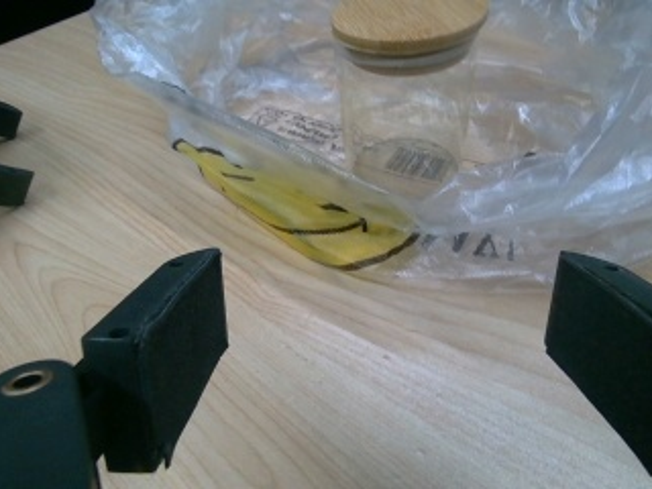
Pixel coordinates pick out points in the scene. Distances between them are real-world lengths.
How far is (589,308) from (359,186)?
0.318 feet

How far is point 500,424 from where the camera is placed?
0.152m

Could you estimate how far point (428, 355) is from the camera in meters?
0.174

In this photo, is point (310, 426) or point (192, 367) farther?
point (310, 426)

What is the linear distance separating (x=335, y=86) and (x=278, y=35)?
0.201 ft

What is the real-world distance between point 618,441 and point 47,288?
25.6cm

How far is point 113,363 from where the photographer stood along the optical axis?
2.58 inches

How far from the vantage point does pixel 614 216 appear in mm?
157

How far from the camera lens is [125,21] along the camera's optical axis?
0.871ft

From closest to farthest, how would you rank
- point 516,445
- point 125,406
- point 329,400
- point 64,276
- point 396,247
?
point 125,406 → point 516,445 → point 329,400 → point 396,247 → point 64,276

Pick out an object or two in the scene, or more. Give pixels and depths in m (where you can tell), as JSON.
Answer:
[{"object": "crumpled clear plastic bag", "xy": [589, 143]}, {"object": "round wooden lid", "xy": [410, 21], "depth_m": 0.177}, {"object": "glass jar", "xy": [406, 113]}]

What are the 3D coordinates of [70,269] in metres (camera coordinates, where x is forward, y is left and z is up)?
(0.234, 0.132, -0.013)

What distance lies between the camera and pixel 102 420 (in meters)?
0.068

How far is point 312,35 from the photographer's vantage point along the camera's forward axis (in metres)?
0.350

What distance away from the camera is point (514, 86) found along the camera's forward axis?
0.263 meters

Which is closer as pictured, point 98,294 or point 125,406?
point 125,406

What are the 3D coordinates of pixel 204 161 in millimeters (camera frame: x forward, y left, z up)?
(230, 62, 42)

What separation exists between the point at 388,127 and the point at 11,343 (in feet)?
0.645
